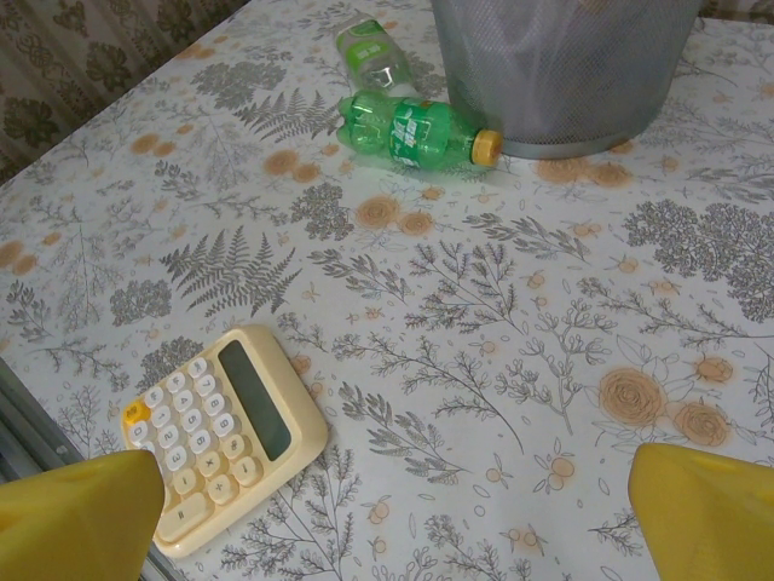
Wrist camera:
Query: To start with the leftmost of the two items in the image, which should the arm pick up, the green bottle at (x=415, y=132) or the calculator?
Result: The calculator.
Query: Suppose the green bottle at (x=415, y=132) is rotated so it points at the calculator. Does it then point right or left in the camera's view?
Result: Left.
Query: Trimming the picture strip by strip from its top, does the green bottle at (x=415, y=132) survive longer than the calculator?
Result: No.
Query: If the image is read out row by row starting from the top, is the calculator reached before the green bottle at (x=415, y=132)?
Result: No.
